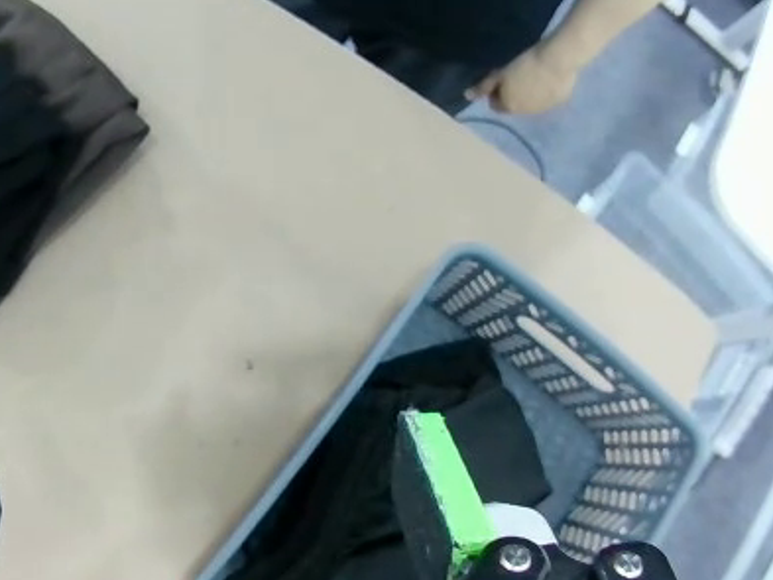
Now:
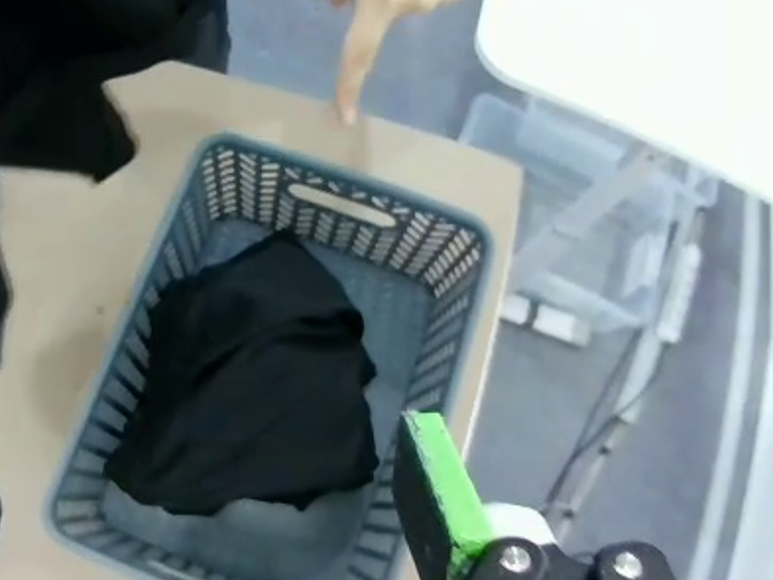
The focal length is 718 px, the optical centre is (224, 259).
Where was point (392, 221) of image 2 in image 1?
[610, 389]
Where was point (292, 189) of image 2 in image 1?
[520, 319]
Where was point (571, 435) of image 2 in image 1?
hidden
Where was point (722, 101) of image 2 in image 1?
out of view
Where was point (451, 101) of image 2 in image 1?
[598, 140]
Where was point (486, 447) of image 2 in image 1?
hidden
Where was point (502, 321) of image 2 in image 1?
hidden
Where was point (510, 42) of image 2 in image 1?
[744, 180]
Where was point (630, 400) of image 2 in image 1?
hidden
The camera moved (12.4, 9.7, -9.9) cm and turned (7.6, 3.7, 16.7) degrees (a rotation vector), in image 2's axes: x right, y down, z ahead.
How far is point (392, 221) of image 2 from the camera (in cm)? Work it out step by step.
Same point in image 1: (610, 389)
Lens distortion: too large to triangulate
Estimated depth ≈ 52.8 cm
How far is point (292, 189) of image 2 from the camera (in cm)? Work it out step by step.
Same point in image 1: (520, 319)
Lens distortion: too large to triangulate
Estimated depth ≈ 54.1 cm
